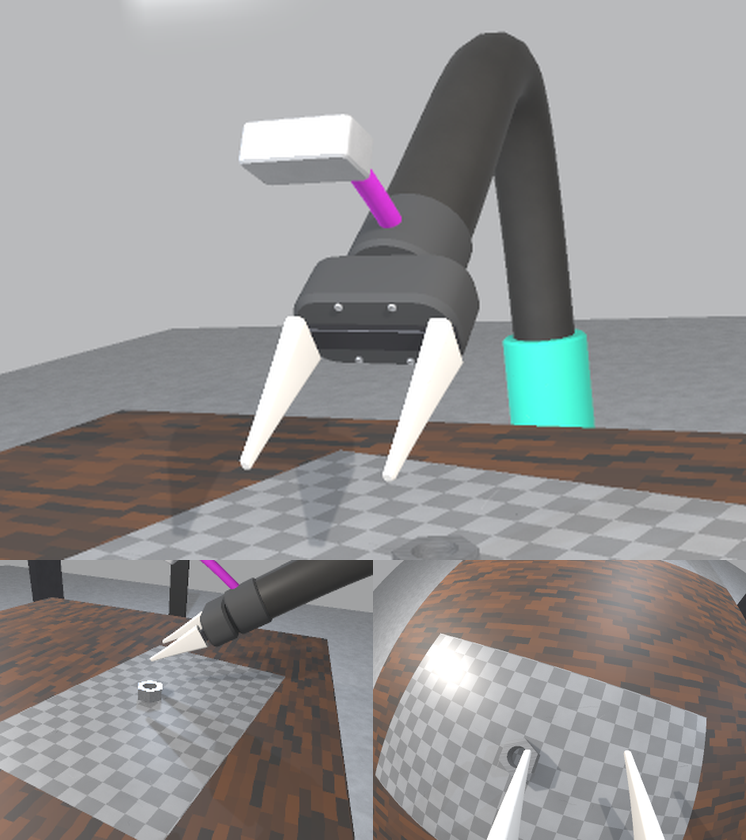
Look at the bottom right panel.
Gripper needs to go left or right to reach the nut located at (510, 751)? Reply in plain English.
Left, judging by the image.
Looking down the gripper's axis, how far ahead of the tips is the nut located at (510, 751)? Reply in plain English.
Around 2.4 cm to go.
